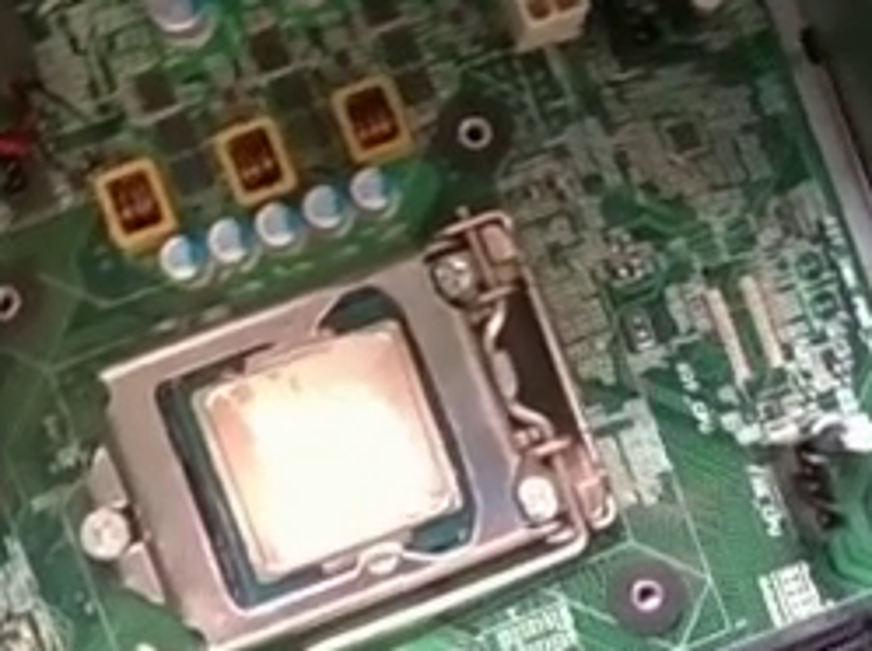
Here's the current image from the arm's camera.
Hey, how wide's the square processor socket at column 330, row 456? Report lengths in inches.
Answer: 1.3 inches
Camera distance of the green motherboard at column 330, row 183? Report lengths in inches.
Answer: 8.2 inches
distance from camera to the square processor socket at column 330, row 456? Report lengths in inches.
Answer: 8.0 inches
